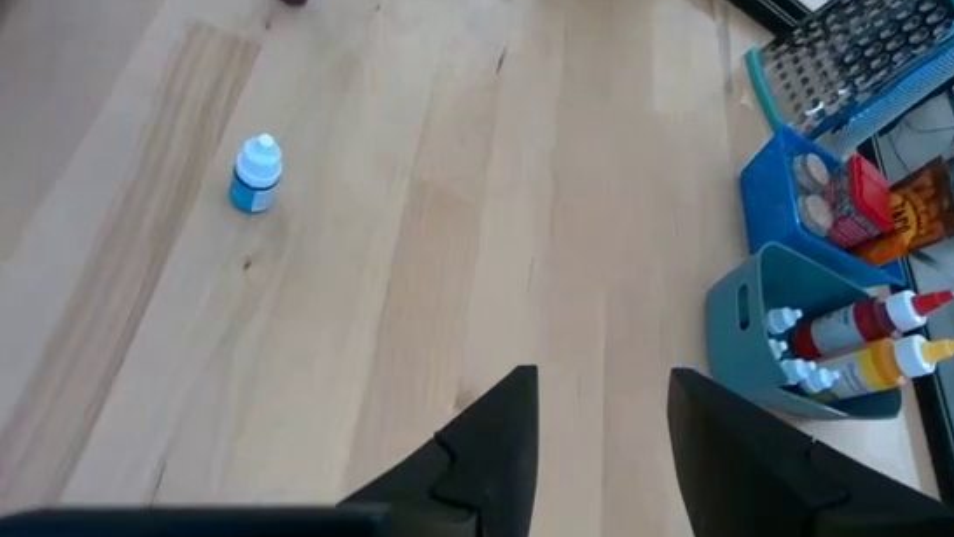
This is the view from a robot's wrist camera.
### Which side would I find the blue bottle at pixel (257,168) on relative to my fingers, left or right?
left

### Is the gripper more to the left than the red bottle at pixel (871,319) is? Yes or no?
yes

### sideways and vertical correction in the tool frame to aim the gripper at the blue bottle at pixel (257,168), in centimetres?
14.0 cm to the left and 2.1 cm up

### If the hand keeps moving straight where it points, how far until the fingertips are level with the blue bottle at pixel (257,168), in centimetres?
around 15.2 cm

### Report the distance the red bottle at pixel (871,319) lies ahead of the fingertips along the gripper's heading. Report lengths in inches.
around 11.3 in

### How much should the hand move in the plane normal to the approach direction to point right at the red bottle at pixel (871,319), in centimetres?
22.0 cm to the right and 10.6 cm down

